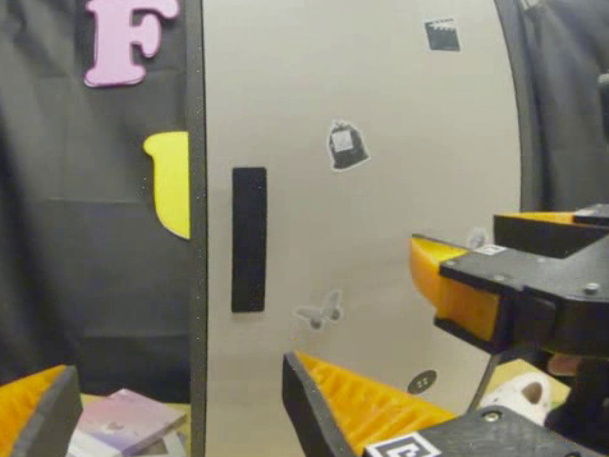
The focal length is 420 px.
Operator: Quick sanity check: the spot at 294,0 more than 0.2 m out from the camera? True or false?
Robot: True.
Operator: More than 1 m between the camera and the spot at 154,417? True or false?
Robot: False.
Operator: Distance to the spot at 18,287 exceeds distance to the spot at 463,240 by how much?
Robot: About 0.446 m.
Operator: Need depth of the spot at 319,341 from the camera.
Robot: About 0.433 m.
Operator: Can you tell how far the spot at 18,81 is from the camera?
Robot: About 0.863 m.
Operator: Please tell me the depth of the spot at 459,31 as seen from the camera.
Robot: About 0.424 m.
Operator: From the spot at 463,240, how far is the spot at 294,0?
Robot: About 0.353 m.
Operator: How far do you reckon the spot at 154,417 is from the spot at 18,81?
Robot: About 1.061 m.
